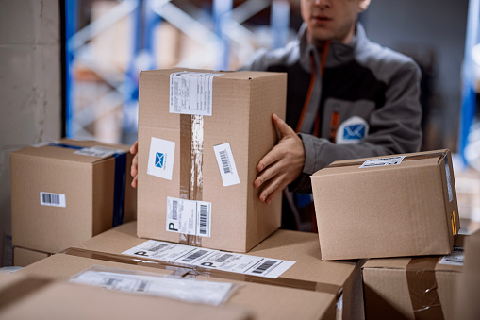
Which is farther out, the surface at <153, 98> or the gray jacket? The gray jacket.
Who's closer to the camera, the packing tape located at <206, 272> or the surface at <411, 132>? The packing tape located at <206, 272>.
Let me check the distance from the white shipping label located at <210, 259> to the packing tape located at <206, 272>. 0.07 metres.
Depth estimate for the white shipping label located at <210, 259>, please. 1.65 metres.
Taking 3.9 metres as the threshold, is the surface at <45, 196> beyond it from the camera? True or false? False.
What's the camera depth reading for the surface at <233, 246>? 1.70 metres.
